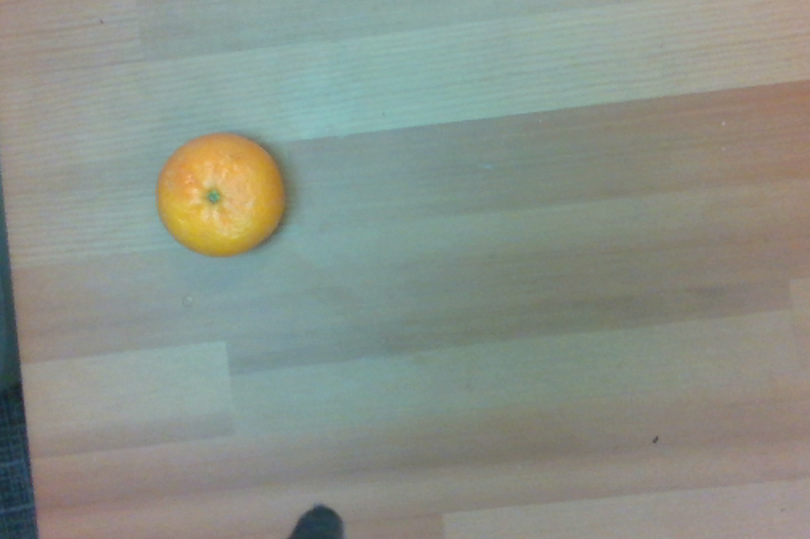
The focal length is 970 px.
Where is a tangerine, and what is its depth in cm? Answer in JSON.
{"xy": [221, 202], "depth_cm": 40.5}
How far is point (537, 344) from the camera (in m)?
0.434
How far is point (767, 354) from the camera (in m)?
0.432
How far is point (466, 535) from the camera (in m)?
0.432
